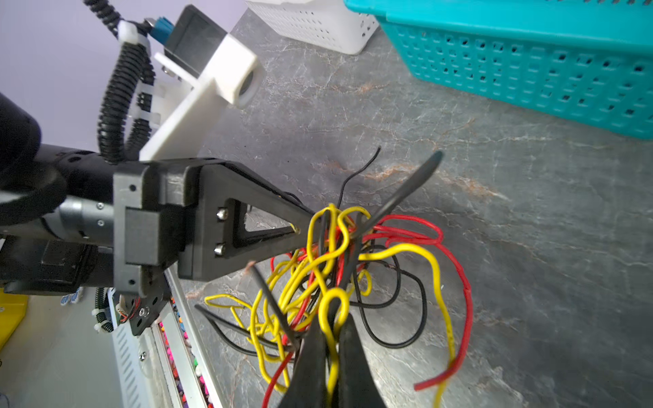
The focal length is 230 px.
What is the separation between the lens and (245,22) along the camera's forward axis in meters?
0.492

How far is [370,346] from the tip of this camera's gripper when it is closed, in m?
0.119

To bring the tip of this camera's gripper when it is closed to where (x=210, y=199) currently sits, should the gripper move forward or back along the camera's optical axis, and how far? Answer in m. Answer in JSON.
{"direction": "forward", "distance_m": 0.041}

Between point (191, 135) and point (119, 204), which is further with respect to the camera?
point (191, 135)

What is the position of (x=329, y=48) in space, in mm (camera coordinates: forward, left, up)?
(319, 2, 193)

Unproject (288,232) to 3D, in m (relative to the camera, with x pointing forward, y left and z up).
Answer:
(0.167, 0.030, -0.025)

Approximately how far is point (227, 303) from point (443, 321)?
229 mm

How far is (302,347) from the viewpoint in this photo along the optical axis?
0.073m

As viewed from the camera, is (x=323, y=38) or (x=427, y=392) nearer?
(x=427, y=392)

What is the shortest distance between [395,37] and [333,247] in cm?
17.9

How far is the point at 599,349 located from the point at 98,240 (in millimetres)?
302

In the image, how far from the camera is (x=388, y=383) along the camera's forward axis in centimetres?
17.4

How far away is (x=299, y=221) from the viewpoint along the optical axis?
0.158 metres

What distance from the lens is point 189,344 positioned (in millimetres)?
281

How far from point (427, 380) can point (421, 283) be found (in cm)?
6.2

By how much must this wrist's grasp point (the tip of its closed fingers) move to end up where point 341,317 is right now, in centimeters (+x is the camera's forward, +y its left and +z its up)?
(-1.5, -0.5, 1.1)

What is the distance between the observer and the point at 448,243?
0.610 feet

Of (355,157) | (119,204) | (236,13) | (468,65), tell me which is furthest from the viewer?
(236,13)

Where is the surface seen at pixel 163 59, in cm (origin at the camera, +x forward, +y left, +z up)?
(12.6, 9.2, 7.1)

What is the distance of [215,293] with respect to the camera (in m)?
0.280

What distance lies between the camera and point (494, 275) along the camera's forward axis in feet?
0.546

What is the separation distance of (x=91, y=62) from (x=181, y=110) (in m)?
0.521

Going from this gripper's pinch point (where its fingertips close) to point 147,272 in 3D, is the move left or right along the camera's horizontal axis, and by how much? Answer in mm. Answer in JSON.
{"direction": "left", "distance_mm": 93}

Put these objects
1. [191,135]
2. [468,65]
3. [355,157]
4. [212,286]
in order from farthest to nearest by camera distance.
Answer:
[212,286] → [355,157] → [468,65] → [191,135]

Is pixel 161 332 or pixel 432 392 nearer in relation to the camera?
pixel 432 392

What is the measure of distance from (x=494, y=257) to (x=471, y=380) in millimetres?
80

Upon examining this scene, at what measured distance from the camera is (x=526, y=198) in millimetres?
173
